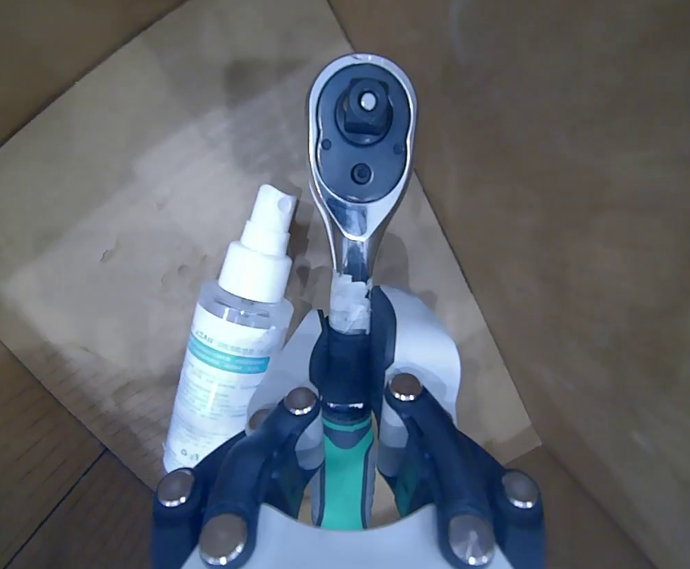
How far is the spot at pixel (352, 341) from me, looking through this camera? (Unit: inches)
4.4
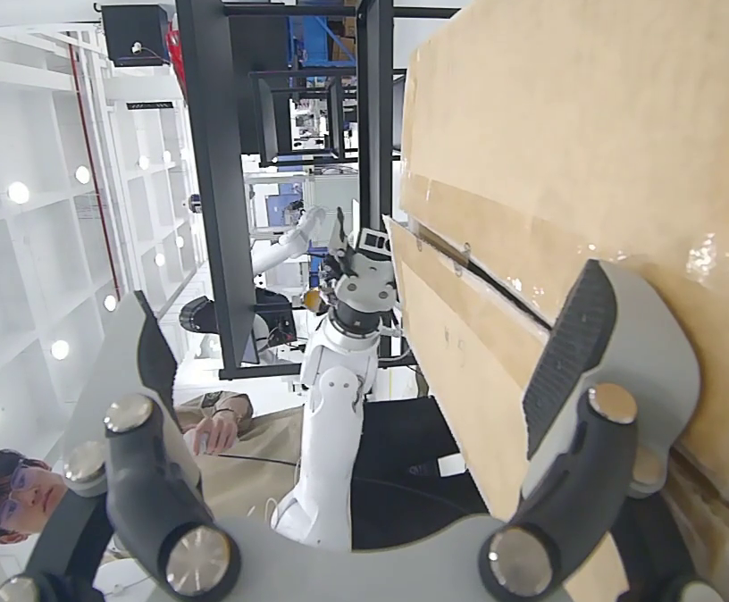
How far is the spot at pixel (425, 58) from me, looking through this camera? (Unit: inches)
9.9
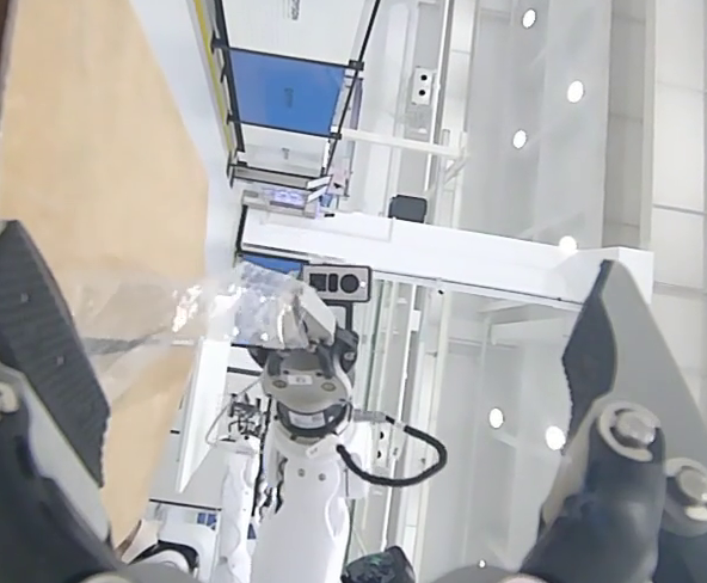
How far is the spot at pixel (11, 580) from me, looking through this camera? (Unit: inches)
2.7
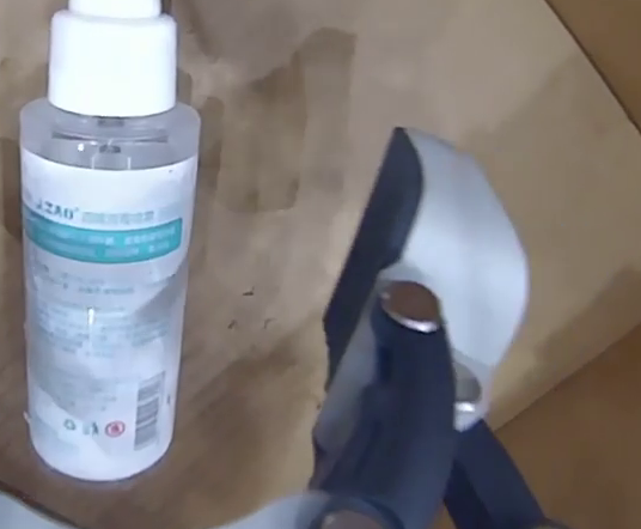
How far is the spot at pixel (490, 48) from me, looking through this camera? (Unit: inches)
6.2
